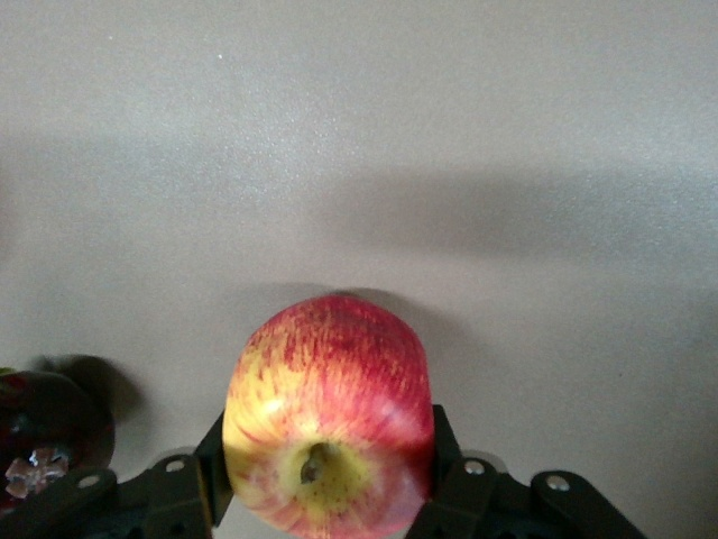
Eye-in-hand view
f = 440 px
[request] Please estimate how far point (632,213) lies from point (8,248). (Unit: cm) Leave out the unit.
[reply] 25.2
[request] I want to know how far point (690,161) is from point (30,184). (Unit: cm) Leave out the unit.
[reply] 25.3
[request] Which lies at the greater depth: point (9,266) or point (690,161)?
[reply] point (9,266)
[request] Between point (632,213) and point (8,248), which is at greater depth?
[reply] point (8,248)
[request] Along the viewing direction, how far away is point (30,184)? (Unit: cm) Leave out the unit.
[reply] 17.7
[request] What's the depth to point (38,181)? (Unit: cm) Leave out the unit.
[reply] 17.7
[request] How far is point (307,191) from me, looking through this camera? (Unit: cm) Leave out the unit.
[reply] 16.7
